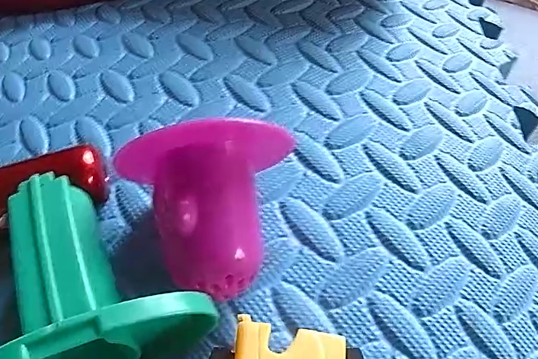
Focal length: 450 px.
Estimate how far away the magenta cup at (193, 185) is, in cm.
12.7
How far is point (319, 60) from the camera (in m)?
0.212
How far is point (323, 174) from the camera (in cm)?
17.3
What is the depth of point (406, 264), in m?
0.155
